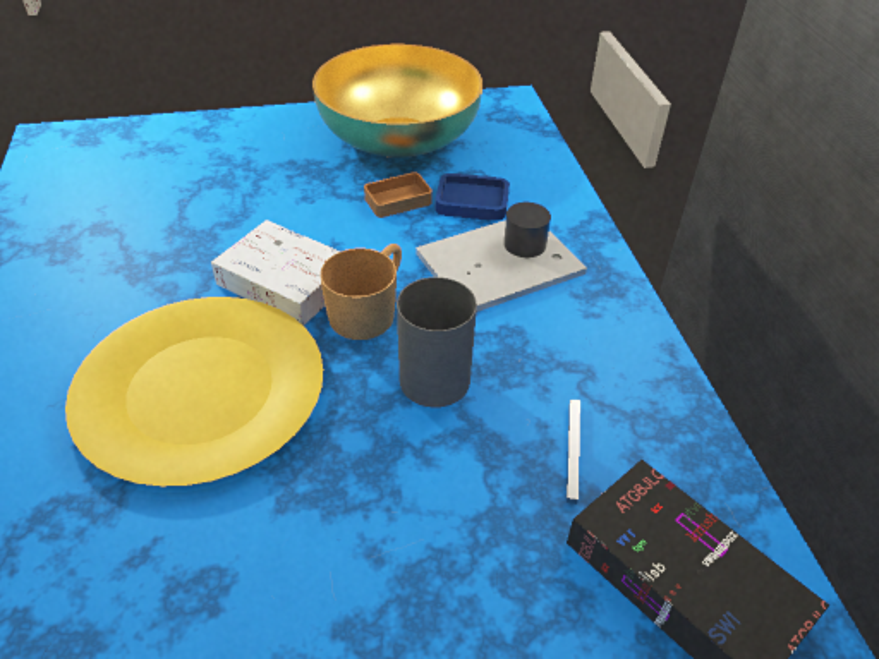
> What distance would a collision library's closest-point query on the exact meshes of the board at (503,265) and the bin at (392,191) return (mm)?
80
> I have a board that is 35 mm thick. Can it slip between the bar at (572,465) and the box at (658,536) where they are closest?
no
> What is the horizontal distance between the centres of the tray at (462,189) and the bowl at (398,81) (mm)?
185
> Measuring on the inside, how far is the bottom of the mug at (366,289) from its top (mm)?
63
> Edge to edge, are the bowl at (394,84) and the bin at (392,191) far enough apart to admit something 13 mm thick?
yes
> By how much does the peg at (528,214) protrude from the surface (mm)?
43
